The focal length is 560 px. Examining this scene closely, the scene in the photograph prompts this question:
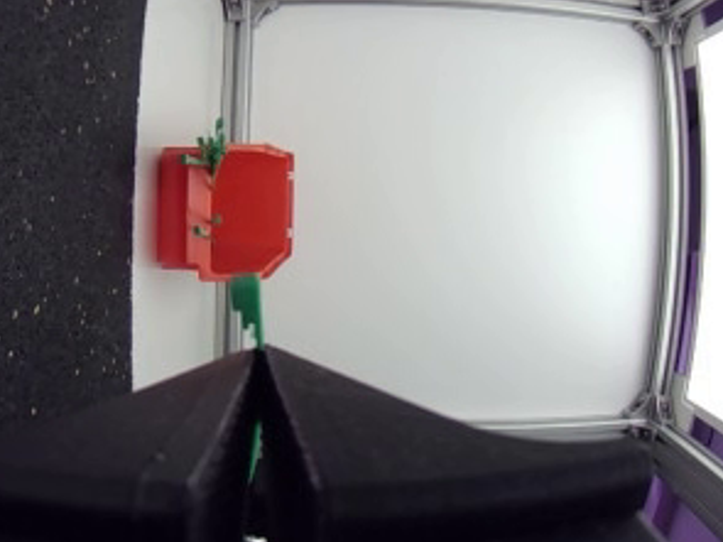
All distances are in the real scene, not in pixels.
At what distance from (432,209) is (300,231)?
0.706ft

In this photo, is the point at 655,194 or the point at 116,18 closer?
the point at 116,18

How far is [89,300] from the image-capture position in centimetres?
40.7

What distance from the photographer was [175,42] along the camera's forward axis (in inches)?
23.45

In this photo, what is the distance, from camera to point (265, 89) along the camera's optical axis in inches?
33.92

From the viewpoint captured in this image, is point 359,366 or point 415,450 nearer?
point 415,450

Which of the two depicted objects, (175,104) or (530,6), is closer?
(175,104)

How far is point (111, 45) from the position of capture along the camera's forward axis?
40.6 cm

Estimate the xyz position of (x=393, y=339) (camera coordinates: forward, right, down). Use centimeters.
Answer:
(90.5, 5.4, 11.2)

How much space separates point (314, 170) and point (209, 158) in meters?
0.397

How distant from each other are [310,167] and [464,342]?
0.380 m

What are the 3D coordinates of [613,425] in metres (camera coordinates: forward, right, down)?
(0.879, 0.448, 0.273)

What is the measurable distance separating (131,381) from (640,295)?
2.679 feet

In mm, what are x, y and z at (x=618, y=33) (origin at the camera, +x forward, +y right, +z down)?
(842, 471, -393)

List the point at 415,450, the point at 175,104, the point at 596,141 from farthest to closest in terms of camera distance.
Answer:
1. the point at 596,141
2. the point at 175,104
3. the point at 415,450

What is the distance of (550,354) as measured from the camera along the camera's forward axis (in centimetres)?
90.6

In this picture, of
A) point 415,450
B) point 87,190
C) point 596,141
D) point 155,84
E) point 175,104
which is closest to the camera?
point 415,450

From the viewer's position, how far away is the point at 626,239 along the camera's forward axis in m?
0.884

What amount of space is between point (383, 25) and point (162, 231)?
0.516 m

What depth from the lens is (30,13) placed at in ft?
0.930

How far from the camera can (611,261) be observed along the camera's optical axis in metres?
0.888

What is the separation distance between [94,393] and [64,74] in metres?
0.261

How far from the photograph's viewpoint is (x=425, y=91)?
86.0 cm
